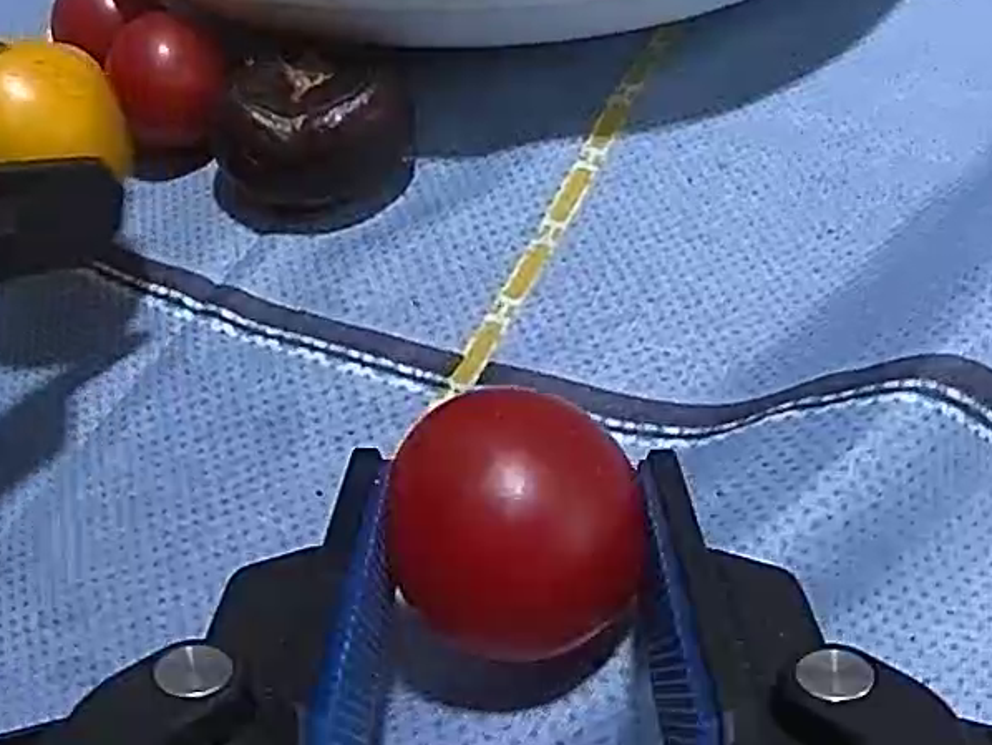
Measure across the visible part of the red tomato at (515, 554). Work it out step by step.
True size ≈ 3.3 cm
Endpoints: (515, 387), (515, 664)
Size in pixels = 664 - 387 = 277 px
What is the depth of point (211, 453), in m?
0.16
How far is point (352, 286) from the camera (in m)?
0.19
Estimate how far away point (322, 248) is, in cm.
19.6
